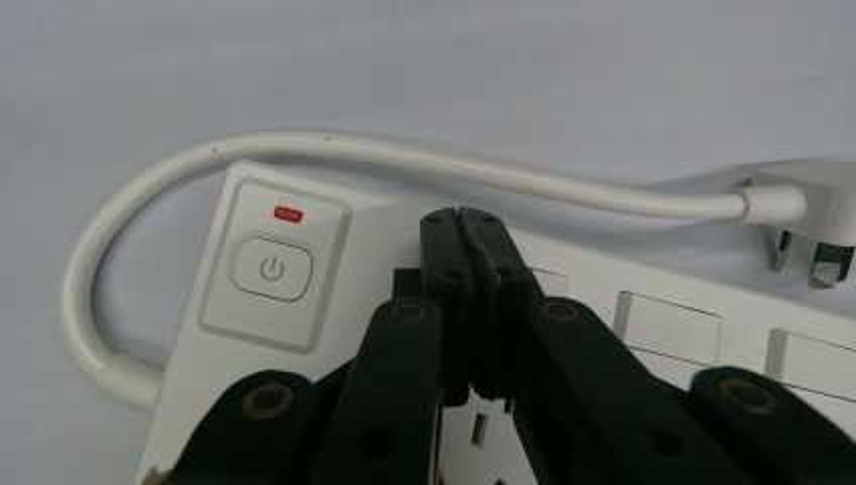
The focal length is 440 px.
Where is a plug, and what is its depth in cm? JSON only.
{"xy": [822, 176], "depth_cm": 12.7}
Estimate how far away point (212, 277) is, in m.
0.104
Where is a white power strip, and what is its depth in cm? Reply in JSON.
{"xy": [269, 320], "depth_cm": 10.4}
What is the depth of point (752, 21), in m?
0.155
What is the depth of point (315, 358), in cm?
10.6
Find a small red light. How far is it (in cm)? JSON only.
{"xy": [289, 215], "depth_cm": 10.7}
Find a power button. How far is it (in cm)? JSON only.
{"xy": [271, 263], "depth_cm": 10.5}
